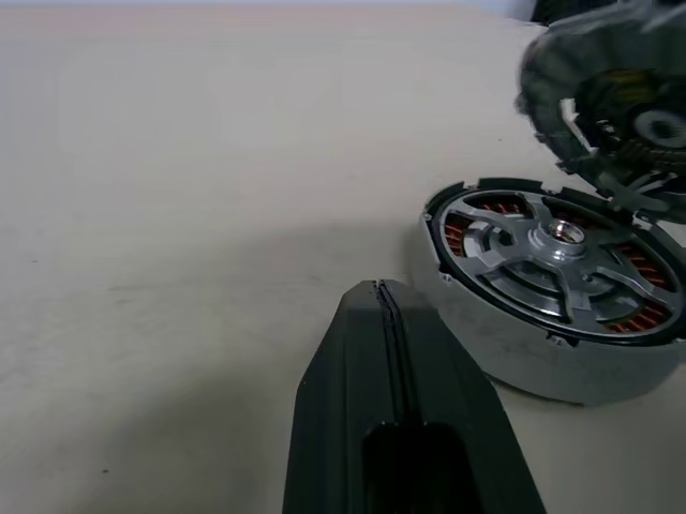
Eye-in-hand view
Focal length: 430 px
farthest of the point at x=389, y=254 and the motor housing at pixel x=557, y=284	The point at x=389, y=254
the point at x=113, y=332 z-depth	5.1 in
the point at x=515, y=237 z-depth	5.5 in
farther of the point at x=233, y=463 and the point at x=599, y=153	The point at x=599, y=153
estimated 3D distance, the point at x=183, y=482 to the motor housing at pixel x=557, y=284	4.7 in
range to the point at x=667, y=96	4.5 in
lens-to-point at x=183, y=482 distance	3.8 in
